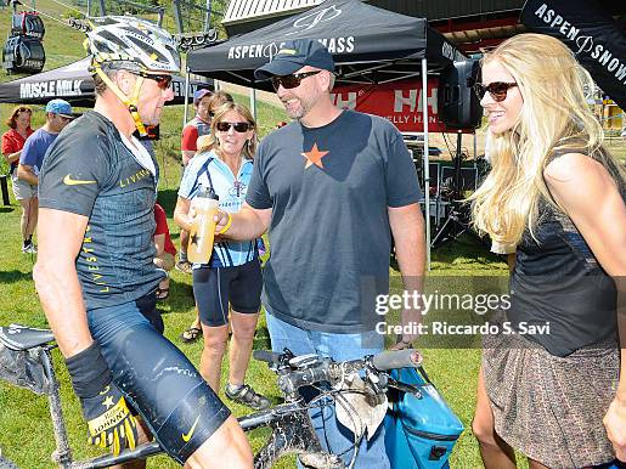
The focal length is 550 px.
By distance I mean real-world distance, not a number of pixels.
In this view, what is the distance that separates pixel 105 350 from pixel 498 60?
184 cm

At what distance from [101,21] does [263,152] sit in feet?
3.35

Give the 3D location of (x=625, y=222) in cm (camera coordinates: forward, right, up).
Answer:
(172, 96, 4)

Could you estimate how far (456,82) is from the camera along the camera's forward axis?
7860mm

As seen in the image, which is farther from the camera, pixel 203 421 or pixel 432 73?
pixel 432 73

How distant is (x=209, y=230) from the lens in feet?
7.70

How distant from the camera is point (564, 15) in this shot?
7.92 meters

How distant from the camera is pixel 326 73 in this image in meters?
2.87

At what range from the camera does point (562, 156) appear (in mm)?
1832

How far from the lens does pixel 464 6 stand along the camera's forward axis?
16.4m

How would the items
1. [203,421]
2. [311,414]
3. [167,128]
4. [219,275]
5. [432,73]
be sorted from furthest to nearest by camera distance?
[167,128] → [432,73] → [219,275] → [311,414] → [203,421]

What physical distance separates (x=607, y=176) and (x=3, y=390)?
4709 millimetres

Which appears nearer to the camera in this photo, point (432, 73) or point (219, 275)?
point (219, 275)

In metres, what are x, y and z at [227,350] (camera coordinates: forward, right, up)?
(5.40, -0.84, -1.14)

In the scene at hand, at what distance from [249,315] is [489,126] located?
242 centimetres

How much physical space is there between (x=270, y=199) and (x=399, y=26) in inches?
182

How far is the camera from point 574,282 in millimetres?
1976

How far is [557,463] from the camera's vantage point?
2.03 metres

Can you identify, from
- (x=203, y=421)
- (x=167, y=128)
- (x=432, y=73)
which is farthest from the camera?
(x=167, y=128)

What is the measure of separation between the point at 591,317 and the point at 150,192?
5.73ft

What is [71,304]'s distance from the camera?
1876 millimetres

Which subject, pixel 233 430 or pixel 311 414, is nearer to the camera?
pixel 233 430

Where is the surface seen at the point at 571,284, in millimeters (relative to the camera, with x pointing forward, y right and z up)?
(1986, 918, -179)
